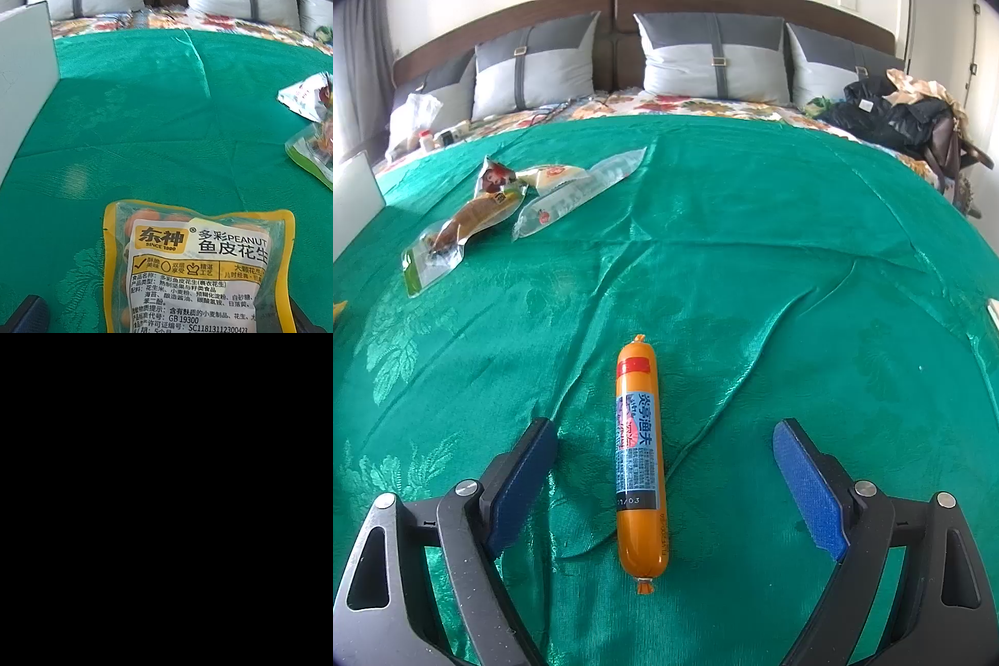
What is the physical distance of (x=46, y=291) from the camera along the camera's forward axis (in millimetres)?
104

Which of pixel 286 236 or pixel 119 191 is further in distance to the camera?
pixel 119 191

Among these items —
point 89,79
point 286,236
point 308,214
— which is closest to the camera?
point 286,236

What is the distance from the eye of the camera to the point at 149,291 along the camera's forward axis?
86mm

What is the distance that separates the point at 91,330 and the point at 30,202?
89 millimetres

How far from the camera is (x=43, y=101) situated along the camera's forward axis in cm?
23.2

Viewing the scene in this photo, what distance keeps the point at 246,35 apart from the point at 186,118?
0.372 meters

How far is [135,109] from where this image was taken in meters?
0.220

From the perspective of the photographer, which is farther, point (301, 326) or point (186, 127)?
point (186, 127)

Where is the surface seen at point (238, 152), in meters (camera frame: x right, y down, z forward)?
(0.051, -0.011, 0.180)

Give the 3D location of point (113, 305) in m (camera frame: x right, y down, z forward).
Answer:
(-0.022, 0.057, 0.095)

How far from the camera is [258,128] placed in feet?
0.676

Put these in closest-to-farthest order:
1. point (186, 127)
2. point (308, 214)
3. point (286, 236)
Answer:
point (286, 236), point (308, 214), point (186, 127)

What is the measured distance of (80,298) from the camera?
0.103 meters

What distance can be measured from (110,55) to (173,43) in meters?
0.102

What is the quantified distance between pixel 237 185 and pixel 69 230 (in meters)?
0.102

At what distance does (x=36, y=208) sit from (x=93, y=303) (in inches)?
2.79

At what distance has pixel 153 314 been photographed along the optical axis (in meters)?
0.080

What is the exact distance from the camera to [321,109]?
21.5 centimetres

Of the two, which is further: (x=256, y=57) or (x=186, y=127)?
(x=256, y=57)

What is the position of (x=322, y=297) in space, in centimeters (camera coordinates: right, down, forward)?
(8.2, 6.2, 10.4)

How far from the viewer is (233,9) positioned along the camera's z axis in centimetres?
100.3

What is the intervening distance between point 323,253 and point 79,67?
318 millimetres
